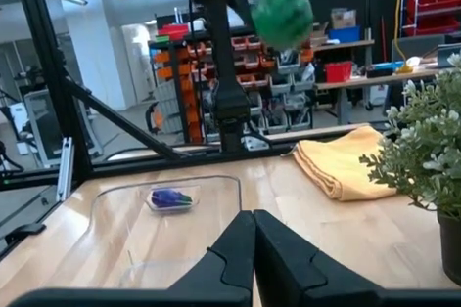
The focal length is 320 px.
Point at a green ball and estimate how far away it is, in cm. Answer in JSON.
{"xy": [283, 11], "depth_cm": 29.3}
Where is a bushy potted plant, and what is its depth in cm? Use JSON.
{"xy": [455, 157], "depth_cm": 22.6}
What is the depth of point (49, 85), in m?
0.655
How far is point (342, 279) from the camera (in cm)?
6.0
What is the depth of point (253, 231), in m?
0.086
